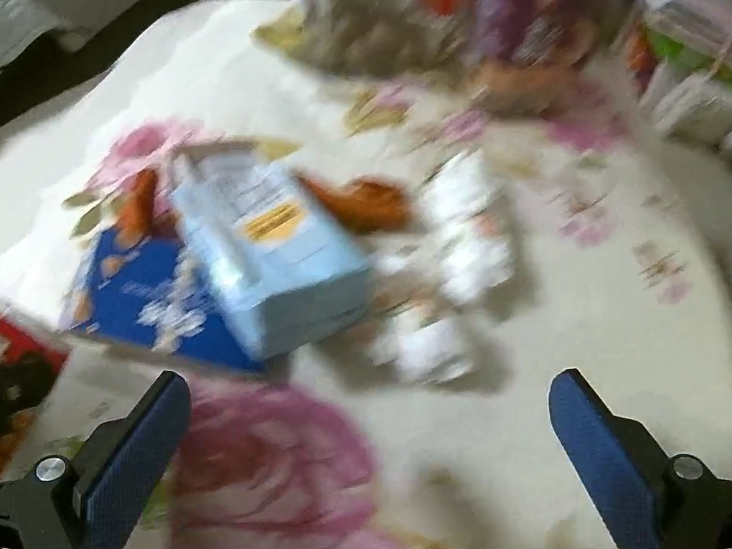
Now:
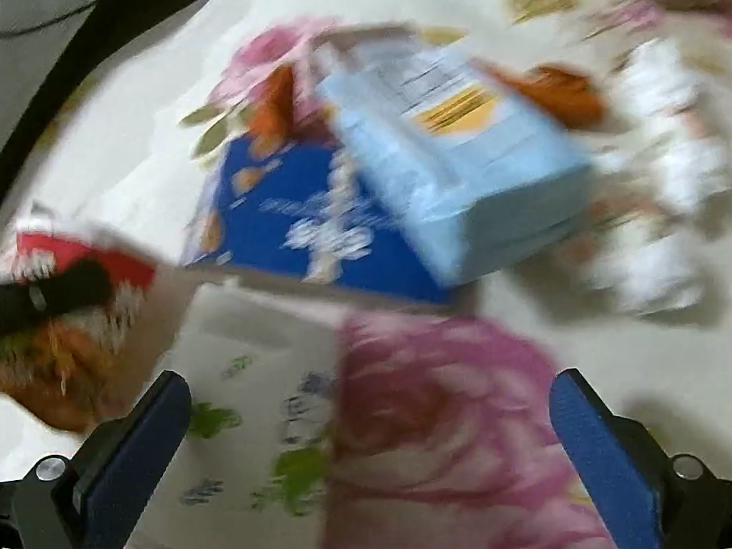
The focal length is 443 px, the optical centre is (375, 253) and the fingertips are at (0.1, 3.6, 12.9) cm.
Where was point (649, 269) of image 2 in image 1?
[420, 348]
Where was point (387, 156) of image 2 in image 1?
[214, 257]
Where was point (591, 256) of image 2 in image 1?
[373, 338]
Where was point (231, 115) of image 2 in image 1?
[105, 202]
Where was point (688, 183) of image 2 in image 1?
[470, 276]
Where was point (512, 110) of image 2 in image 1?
[315, 222]
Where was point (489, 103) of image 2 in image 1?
[298, 217]
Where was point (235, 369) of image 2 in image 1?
[99, 413]
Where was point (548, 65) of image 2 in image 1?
[365, 178]
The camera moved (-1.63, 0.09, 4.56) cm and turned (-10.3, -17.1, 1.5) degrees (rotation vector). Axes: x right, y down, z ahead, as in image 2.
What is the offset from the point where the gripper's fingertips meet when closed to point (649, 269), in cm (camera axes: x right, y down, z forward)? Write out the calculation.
In image 1: (420, 348)
Lens distortion: too large to triangulate
Depth by eye: about 12.1 cm
Right of the camera: about 8.7 cm
Down from the camera: about 0.5 cm
Offset = (right, down, depth) - fingertips = (8.7, 0.5, 12.1) - (0.1, 3.6, 12.9) = (8.6, -3.1, -0.8) cm
Would the fingertips close on that exact spot? no
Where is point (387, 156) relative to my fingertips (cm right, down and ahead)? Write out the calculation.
In image 1: (214, 257)
Lens distortion: too large to triangulate
Depth by eye: about 13.5 cm
Right of the camera = (x - centre x) * depth / focal length = (387 - 375) * 13.5 / 443 = 0.4 cm
Down from the camera = (y - centre y) * depth / focal length = (156 - 253) * 13.5 / 443 = -3.0 cm
Offset = (right, down, depth) - fingertips = (0.4, -3.0, 13.5) - (0.1, 3.6, 12.9) = (0.3, -6.6, 0.6) cm
Would the fingertips close on that exact spot? no
